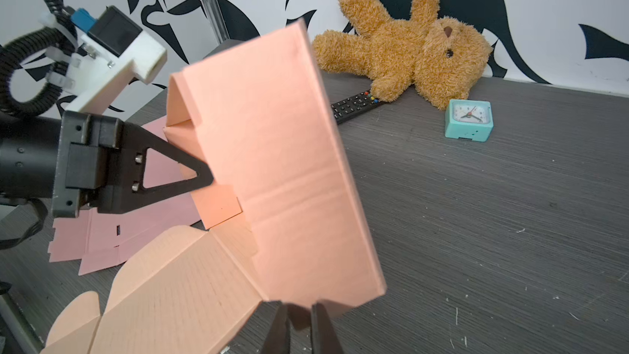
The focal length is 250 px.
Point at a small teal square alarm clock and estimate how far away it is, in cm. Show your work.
Pixel: (468, 114)
Opposite edges: (467, 138), (471, 100)
Span in pixels = √((471 - 467)² + (138 - 100)²) = 38 px
Actual span ≈ 6.3 cm
Distance = focal length × actual span / span in pixels = 250 × 6.3 / 38 = 41.4 cm
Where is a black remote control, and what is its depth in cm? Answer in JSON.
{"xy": [348, 108], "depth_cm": 47.4}
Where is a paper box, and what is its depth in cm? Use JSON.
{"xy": [286, 247], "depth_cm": 8.4}
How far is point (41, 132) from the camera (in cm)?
17.7
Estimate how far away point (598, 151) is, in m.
0.360
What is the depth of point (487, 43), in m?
0.430
